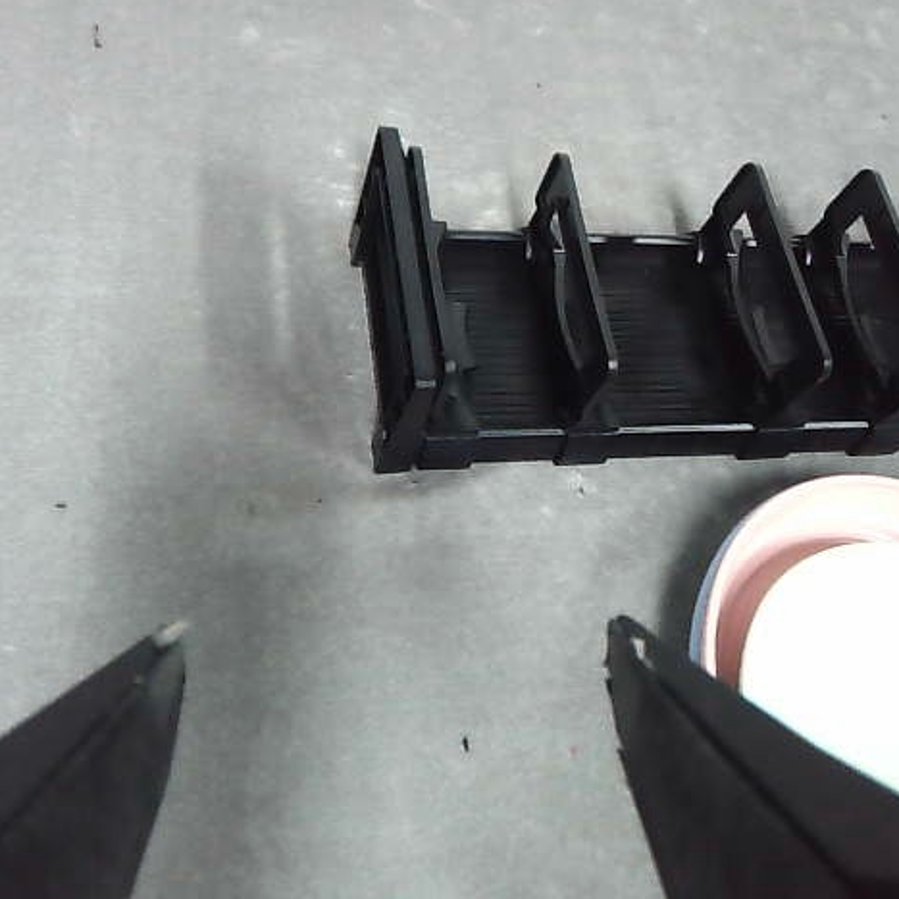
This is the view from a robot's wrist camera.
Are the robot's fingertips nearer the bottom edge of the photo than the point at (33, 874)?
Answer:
no
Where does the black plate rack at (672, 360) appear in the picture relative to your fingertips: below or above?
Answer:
above
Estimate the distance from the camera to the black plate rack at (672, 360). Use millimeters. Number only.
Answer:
428
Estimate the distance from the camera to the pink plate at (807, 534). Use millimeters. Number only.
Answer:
393
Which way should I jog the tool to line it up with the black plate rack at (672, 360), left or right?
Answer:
right
